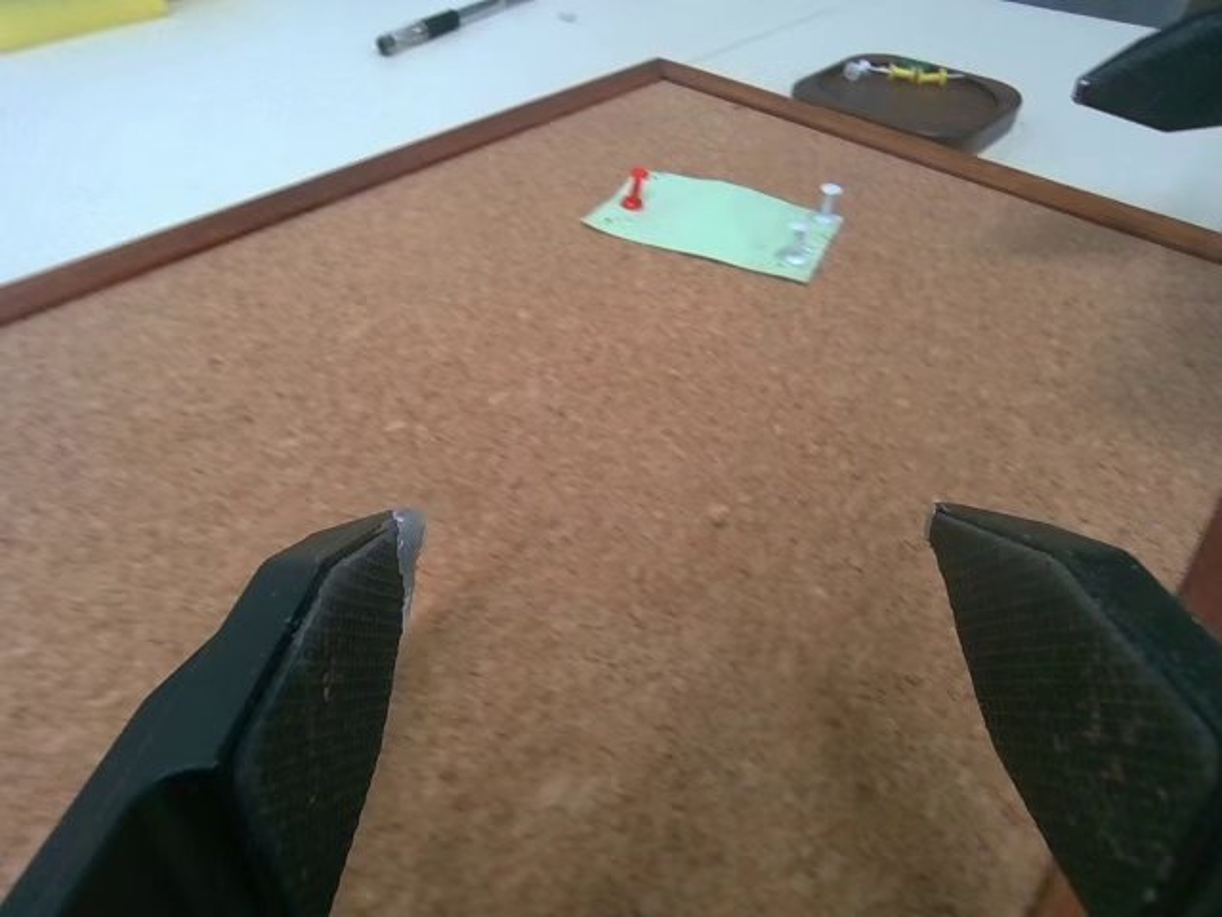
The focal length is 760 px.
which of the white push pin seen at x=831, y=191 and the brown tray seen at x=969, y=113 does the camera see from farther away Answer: the brown tray
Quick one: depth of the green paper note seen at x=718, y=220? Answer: 9.7 in
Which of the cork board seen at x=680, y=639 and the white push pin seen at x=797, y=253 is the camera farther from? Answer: the white push pin
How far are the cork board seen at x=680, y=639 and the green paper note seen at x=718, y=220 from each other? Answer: 6.3 in
